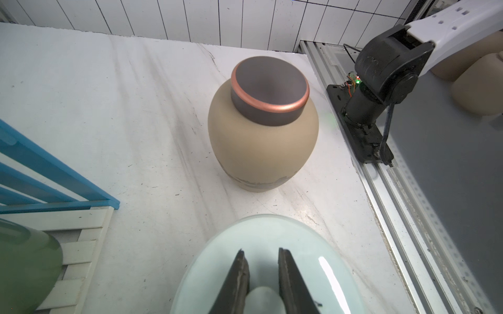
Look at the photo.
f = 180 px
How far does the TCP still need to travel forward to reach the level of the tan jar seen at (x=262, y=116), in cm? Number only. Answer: 7.4
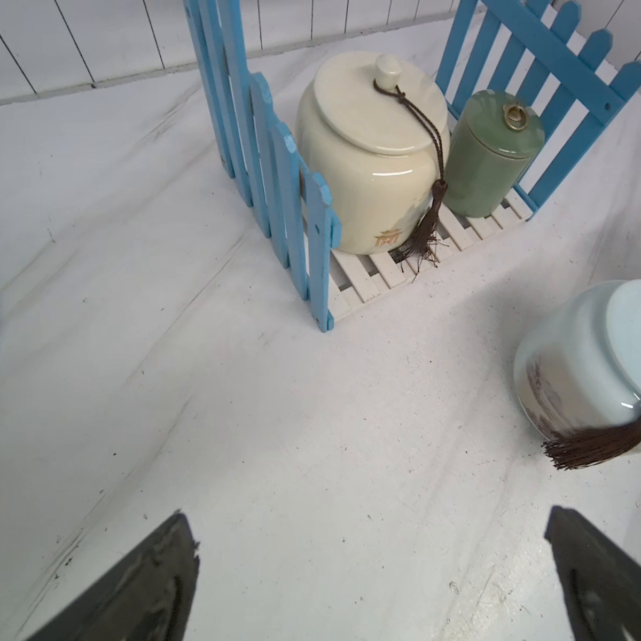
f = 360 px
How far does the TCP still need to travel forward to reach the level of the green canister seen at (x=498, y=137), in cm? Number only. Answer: 27.5
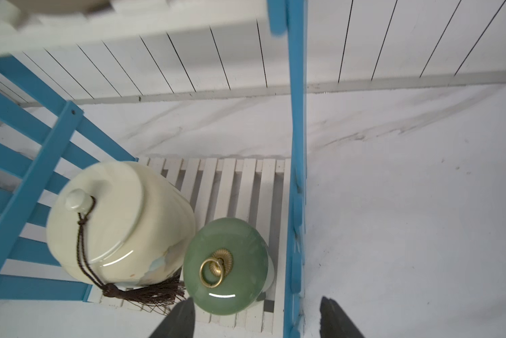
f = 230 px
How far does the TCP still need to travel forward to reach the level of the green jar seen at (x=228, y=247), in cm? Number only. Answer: 9.1
